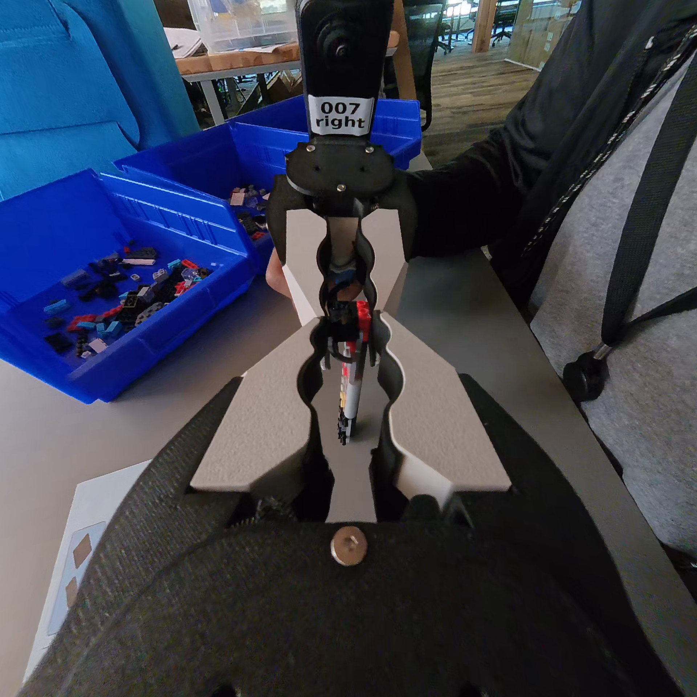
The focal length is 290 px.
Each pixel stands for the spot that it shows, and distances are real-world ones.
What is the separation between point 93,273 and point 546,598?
0.564m

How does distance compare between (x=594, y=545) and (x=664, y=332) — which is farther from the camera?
(x=664, y=332)

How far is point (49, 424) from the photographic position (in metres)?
0.265

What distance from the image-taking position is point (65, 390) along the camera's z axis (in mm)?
226

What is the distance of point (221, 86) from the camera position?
8.738ft

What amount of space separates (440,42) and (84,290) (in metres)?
6.796

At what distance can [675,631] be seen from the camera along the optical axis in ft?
0.501

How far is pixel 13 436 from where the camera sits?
0.260 m

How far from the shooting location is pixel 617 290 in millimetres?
187

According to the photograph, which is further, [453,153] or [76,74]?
[453,153]

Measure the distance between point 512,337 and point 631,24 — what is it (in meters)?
0.227

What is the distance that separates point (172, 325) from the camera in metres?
0.280

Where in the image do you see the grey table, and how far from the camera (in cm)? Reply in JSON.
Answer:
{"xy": [113, 433], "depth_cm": 25.4}

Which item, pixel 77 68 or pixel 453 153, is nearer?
pixel 77 68

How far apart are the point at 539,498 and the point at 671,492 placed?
0.615 ft

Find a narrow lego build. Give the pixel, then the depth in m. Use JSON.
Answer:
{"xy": [350, 392], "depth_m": 0.181}

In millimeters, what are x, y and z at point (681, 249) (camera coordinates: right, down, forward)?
(177, -53, 155)

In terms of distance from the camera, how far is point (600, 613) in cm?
4.6

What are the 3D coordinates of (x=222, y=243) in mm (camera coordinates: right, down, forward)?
(-145, -122, 337)
